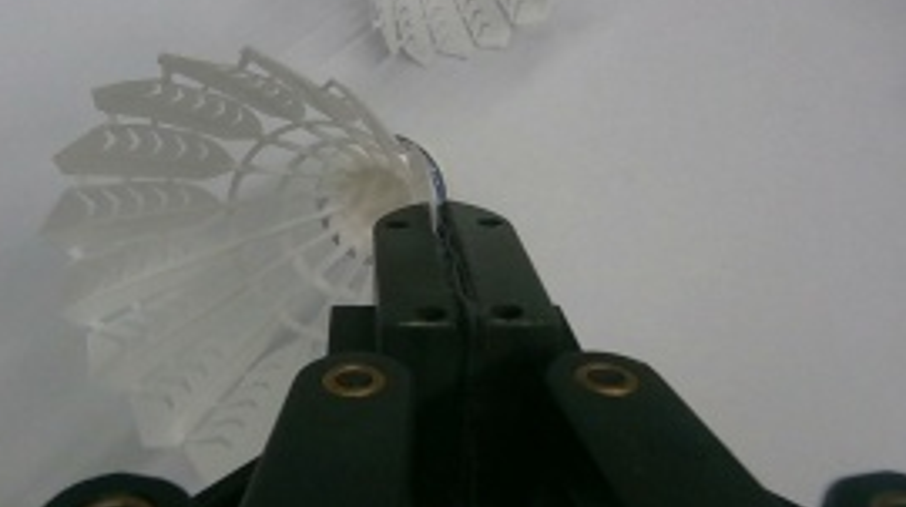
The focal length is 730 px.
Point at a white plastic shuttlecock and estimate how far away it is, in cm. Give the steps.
Pixel: (239, 172)
Edges: (98, 379), (311, 85)
Size in the image = √((311 − 98)² + (379 − 85)²) = 363 px
Real size ≈ 7.7 cm
Distance = focal length × real size / size in the image = 730 × 7.7 / 363 = 15.5 cm
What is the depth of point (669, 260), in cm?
20.9
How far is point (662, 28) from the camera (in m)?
0.23
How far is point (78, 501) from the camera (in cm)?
6.4
